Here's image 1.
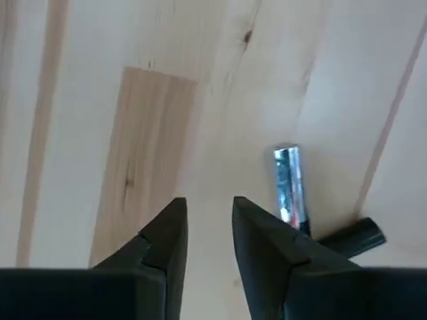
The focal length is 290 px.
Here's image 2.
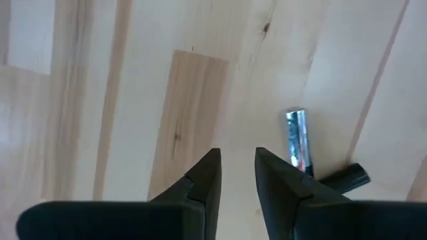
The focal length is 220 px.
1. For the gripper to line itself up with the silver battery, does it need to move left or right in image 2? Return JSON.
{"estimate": "right"}
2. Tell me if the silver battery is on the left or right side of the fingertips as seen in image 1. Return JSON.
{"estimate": "right"}
